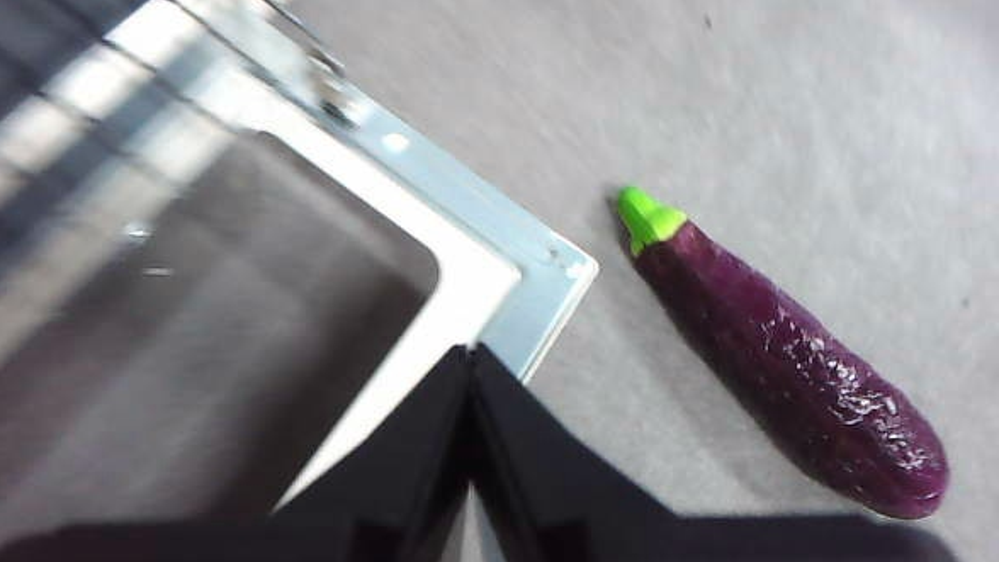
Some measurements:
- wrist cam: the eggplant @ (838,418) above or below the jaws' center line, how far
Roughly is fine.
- down: 10 centimeters
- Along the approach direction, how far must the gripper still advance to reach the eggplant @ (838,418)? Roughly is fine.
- 14 centimeters
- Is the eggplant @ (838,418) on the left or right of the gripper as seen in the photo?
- right
